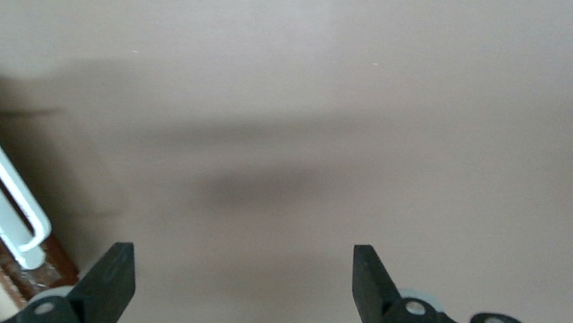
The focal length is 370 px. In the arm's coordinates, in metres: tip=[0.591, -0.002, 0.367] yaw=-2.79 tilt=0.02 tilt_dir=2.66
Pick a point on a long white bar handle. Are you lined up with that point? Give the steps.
Long white bar handle: pixel (23, 243)
Going straight down, the gripper lands at: (255, 101)
Error right in the picture ≈ -0.246 m
Error up in the picture ≈ -0.125 m
Picture right, in the arm's axes = (cos(yaw), sin(yaw)) = (cos(-2.79), sin(-2.79)) = (-0.939, -0.344)
Picture up, in the arm's axes = (-sin(yaw), cos(yaw)) = (0.344, -0.939)
Move = error right × picture right + error up × picture up = -0.246 × (-0.939, -0.344) + (-0.125) × (0.344, -0.939) = (0.188, 0.202) m
New position = tip + move = (0.591, -0.002) + (0.188, 0.202) = (0.779, 0.200) m
Distance to move = √(0.188² + 0.202²) = 0.276 m
Lined up (within 0.02 m)? 0.276 ≥ 0.02, so no
